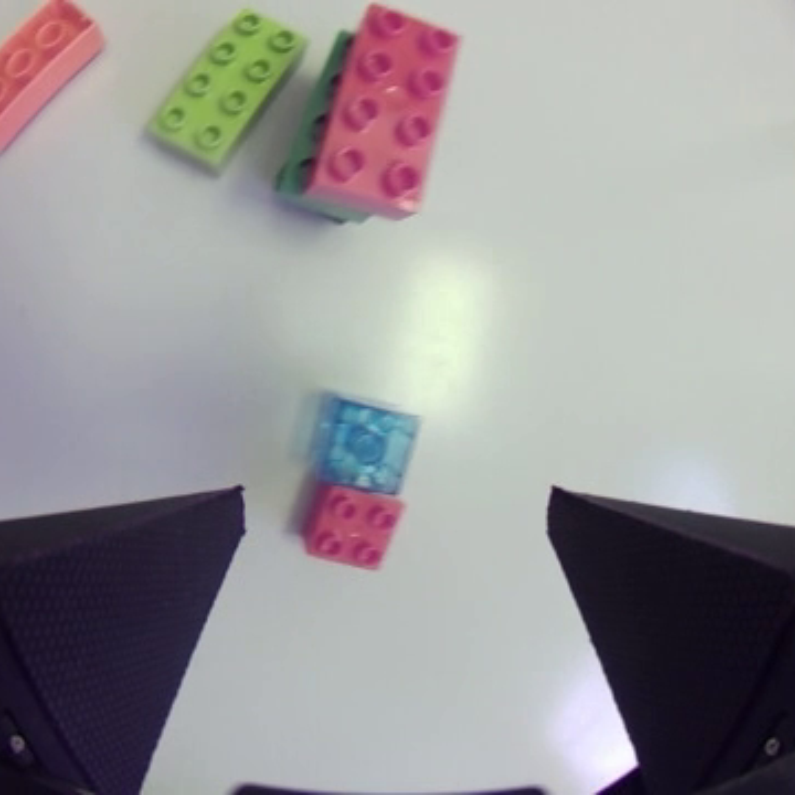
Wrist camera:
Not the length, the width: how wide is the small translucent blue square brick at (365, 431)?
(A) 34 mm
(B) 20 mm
A
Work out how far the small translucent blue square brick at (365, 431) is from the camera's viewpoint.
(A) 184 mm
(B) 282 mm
A
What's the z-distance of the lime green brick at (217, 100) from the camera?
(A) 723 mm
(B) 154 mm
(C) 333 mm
B
